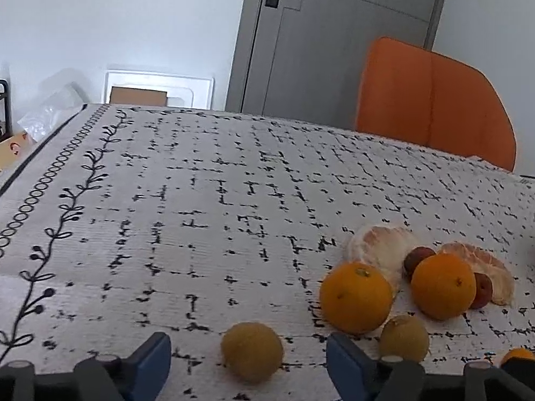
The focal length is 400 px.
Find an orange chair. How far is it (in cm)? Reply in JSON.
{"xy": [435, 102], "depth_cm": 80.7}
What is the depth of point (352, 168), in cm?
40.4
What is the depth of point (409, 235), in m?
0.284
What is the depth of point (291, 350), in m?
0.193
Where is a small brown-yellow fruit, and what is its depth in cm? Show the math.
Pixel: (252, 350)
Endpoints: (229, 329), (273, 373)
Size in the image = √((273 − 229)² + (373 − 329)²) = 62 px
True size ≈ 2.8 cm
Depth = focal length × true size ÷ size in the image = 400 × 2.8 ÷ 62 = 18.1 cm
